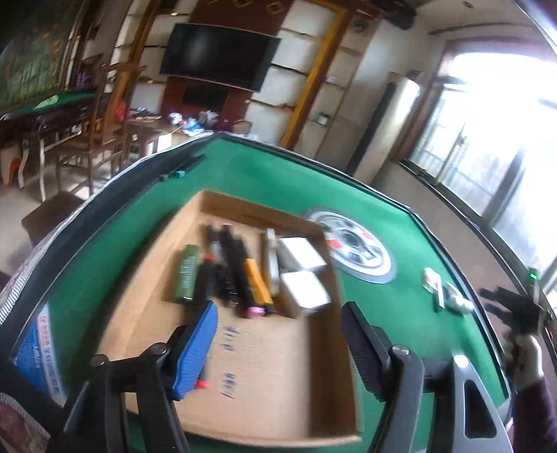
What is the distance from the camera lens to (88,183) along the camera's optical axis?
0.995m

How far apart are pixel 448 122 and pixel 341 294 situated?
237.6cm

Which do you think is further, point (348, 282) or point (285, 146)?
point (285, 146)

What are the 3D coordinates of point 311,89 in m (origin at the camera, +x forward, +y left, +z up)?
(2.063, -0.349, 1.461)

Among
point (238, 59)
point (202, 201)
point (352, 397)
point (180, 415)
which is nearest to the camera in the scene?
point (180, 415)

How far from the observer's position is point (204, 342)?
0.276ft

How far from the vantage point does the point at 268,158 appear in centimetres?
70.0

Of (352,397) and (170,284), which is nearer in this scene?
(352,397)

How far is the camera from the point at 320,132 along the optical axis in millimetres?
2288

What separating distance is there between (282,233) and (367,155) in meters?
2.056

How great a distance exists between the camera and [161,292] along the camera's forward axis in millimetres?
198

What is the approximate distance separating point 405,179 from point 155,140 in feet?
7.221

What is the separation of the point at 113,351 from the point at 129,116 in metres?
2.819

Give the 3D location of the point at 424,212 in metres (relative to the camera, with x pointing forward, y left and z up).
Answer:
(1.520, -1.161, 0.132)

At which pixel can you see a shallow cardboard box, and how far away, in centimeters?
(268, 362), 17.9 centimeters

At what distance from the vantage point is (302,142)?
237.3cm

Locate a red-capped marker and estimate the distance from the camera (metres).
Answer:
(202, 384), 0.136 metres

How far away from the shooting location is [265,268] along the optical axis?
277 millimetres

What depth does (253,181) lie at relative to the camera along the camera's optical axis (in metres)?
0.503
